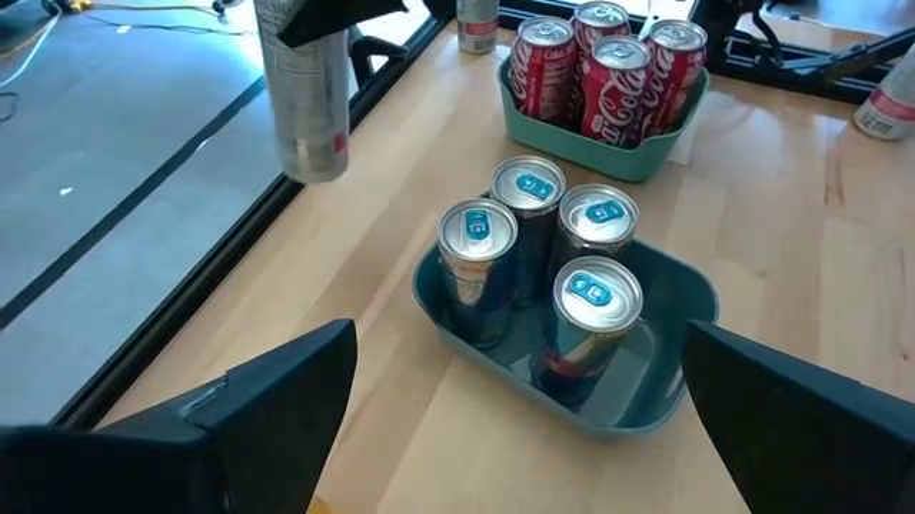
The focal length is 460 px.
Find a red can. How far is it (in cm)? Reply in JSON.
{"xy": [545, 42], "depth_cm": 45.3}
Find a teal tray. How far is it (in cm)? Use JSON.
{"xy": [626, 164], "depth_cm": 48.9}
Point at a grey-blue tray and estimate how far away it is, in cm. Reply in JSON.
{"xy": [631, 404], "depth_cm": 36.9}
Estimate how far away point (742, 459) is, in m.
0.083
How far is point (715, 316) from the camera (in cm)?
33.0
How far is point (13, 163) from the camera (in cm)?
184.6
